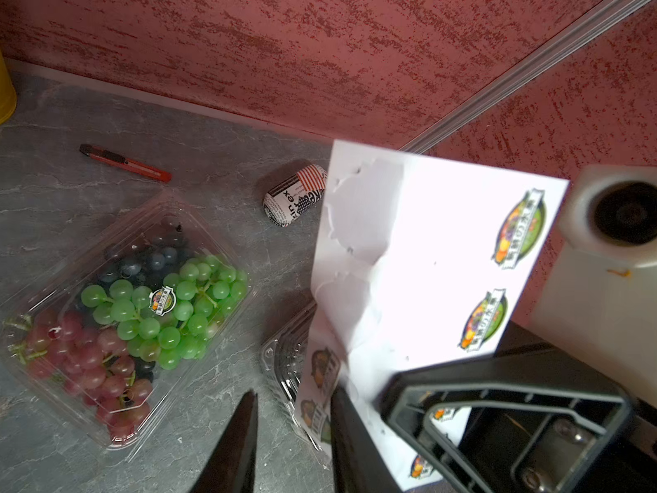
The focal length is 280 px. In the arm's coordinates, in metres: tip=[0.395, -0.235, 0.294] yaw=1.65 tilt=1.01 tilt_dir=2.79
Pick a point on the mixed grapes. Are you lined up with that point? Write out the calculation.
Mixed grapes: pixel (125, 316)
Going straight down, the gripper lands at: (156, 385)
Gap right in the picture ≈ -0.047 m
Gap up in the picture ≈ 0.054 m
Picture right, in the arm's axes = (cos(yaw), sin(yaw)) = (cos(1.65), sin(1.65)) = (-0.079, 0.997)
Picture up, in the arm's axes = (-sin(yaw), cos(yaw)) = (-0.997, -0.079)
Move = gap right * picture right + gap up * picture up = -0.047 * (-0.079, 0.997) + 0.054 * (-0.997, -0.079) = (-0.050, -0.051) m
Goal = tip + move = (0.395, -0.235) + (-0.050, -0.051) = (0.345, -0.286) m
Distance to move = sqrt((-0.050)^2 + (-0.051)^2) = 0.071 m
Lined up (within 0.02 m)? 0.071 >= 0.02, so no
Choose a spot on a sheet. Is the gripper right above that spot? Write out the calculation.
Sheet: pixel (416, 256)
Going straight down, the gripper lands at: (156, 385)
Gap right in the picture ≈ 0.010 m
Gap up in the picture ≈ 0.036 m
Picture right, in the arm's axes = (cos(yaw), sin(yaw)) = (cos(1.65), sin(1.65)) = (-0.079, 0.997)
Picture up, in the arm's axes = (-sin(yaw), cos(yaw)) = (-0.997, -0.079)
Move = gap right * picture right + gap up * picture up = 0.010 * (-0.079, 0.997) + 0.036 * (-0.997, -0.079) = (-0.037, 0.007) m
Goal = tip + move = (0.395, -0.235) + (-0.037, 0.007) = (0.358, -0.228) m
Distance to move = sqrt((-0.037)^2 + 0.007^2) = 0.038 m
Lined up (within 0.02 m)? 0.038 >= 0.02, so no
